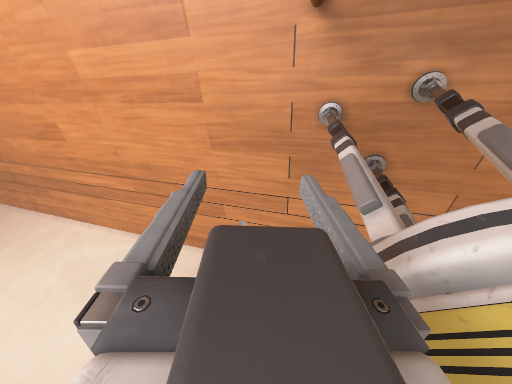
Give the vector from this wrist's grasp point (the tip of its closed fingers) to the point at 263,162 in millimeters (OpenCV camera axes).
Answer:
(43, -152, 895)

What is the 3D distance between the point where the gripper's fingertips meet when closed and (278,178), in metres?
0.94

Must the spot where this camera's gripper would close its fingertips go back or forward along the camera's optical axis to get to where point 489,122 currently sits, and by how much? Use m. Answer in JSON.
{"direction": "forward", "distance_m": 0.207}

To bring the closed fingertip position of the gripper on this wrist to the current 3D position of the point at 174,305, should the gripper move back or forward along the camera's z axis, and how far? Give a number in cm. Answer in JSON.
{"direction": "back", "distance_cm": 11.6}

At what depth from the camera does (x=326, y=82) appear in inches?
30.57

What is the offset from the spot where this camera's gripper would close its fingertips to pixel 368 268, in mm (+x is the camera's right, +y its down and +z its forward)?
(48, 41, -88)

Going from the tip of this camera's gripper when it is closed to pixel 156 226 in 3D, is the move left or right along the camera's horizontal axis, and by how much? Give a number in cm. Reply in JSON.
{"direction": "left", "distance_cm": 4.7}

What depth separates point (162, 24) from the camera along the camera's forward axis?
829 mm

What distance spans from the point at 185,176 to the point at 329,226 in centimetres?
129.7

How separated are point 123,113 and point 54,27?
46.1 cm

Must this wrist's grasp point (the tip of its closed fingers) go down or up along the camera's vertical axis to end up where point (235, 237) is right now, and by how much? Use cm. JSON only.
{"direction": "down", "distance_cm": 2.0}

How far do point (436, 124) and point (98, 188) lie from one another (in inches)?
89.16

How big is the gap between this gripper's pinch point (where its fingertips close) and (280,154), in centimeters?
86.9

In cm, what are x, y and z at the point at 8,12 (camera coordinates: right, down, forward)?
(-127.7, -92.6, 100.3)

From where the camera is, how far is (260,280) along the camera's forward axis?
0.04 metres

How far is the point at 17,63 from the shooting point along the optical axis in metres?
1.17

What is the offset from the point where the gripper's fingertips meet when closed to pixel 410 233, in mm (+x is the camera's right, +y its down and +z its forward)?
(146, 48, 13)

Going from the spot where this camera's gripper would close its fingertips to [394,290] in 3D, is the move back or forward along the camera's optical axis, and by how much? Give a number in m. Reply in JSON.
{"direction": "back", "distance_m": 0.098}

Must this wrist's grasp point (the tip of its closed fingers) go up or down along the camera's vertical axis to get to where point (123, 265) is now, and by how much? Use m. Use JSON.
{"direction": "down", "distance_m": 0.036}

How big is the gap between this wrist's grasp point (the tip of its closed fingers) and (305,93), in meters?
0.80
